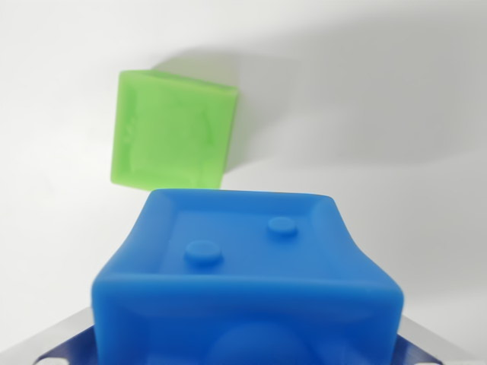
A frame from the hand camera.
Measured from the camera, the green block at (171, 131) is 184 millimetres away.
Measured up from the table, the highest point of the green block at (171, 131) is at 51 millimetres.
